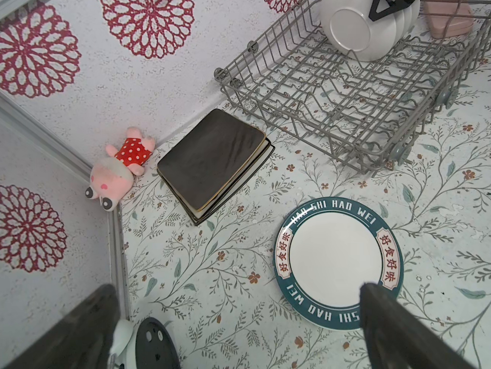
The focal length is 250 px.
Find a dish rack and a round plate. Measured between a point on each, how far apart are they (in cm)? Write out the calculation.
Dish rack: pixel (352, 107), depth ≈ 53.0 cm
Round plate: pixel (337, 247), depth ≈ 38.7 cm
Difference in the image plane ≈ 24.1 cm
Depth difference = 53.0 − 38.7 = 14.3 cm
Total distance = √(difference in the image plane² + depth difference²) = √(24.1² + 14.3²) = 28.0 cm
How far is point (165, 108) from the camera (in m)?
0.737
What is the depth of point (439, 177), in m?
0.395
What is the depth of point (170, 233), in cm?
54.1
